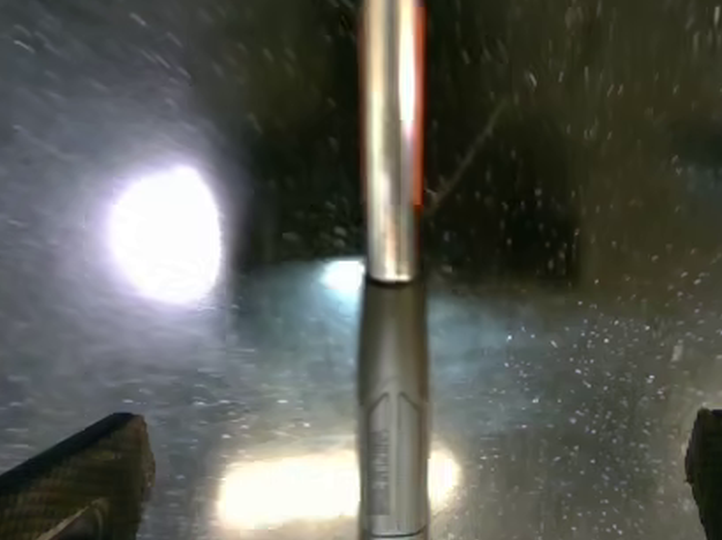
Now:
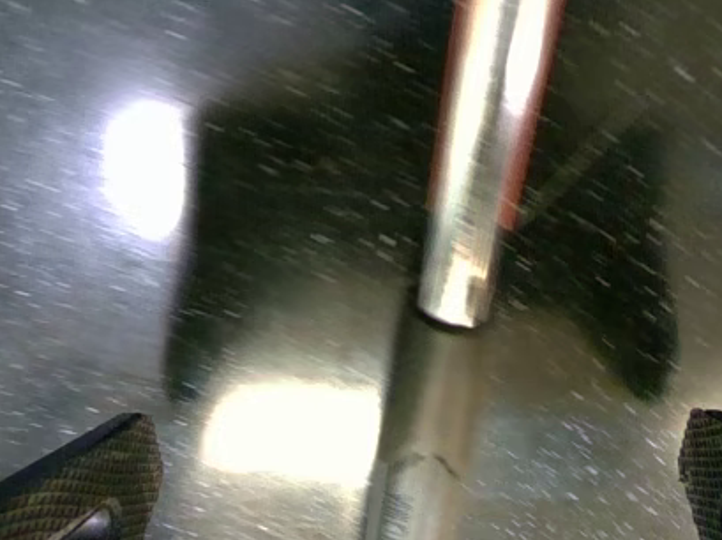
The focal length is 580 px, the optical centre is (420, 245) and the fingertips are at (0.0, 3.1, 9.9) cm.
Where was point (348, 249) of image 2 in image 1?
[312, 243]
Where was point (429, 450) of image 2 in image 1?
[394, 389]
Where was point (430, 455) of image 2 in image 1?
[396, 393]
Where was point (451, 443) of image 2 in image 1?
[410, 381]
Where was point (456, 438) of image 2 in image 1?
[413, 376]
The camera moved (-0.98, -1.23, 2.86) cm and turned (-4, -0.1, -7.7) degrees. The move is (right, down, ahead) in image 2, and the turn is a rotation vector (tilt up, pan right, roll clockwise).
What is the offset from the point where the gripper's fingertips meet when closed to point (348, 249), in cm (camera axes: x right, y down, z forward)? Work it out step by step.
Same point in image 1: (312, 243)
Lens distortion: small
Corrected for the turn = (312, 243) rotated by (4, 0.1, 7.7) degrees = (317, 188)
Disparity in y = 188 - 249 = -61 px
Pixels from centre = 188 - 245 = -57 px
Depth = (focal length × move down - pixels from centre × move ahead) / disparity = (580 × (-1.23) - (-57) × 2.86) / (-61) = (-713.4 - (-163.02)) / (-61) = -550.38 / (-61) = 9.0 cm
Right of the camera = (x - centre x) × depth / focal length = (348 - 420) × 9.0 / 580 = -1.1 cm
Down from the camera = (y - centre y) × depth / focal length = (249 - 245) × 9.0 / 580 = 0.1 cm
From the fingertips = (right, down, depth) - fingertips = (-1.1, 0.1, 9.0) - (0.0, 3.1, 9.9) = (-1.1, -3.0, -0.9) cm
Is that point where the fingertips would close? no
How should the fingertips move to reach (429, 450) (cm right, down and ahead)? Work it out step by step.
Same point in image 1: (394, 389)
Lens distortion: small
Corrected for the turn = (394, 389) rotated by (4, 0.1, 7.7) degrees = (379, 342)
Disparity in y = 342 - 450 = -108 px
Pixels from centre = 342 - 245 = 97 px
Depth = (focal length × move down - pixels from centre × move ahead) / disparity = (580 × (-1.23) - 97 × 2.86) / (-108) = (-713.4 - 277.42) / (-108) = -990.82 / (-108) = 9.2 cm
Right of the camera = (x - centre x) × depth / focal length = (429 - 420) × 9.2 / 580 = 0.1 cm
Down from the camera = (y - centre y) × depth / focal length = (450 - 245) × 9.2 / 580 = 3.3 cm
From the fingertips = (right, down, depth) - fingertips = (0.1, 3.3, 9.2) - (0.0, 3.1, 9.9) = (0.1, 0.2, -0.7) cm
Is that point where the fingertips would close? yes
